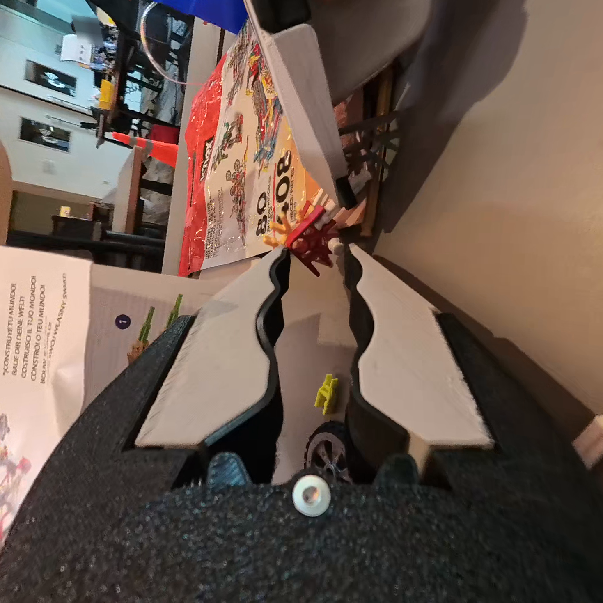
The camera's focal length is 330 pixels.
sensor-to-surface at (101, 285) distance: 16.1 cm.
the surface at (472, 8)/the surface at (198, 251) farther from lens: The surface at (198, 251).
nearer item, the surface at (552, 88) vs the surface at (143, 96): The surface at (552, 88).
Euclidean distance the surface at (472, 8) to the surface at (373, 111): 5.2 cm.
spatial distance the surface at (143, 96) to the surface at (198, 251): 529.8 cm.
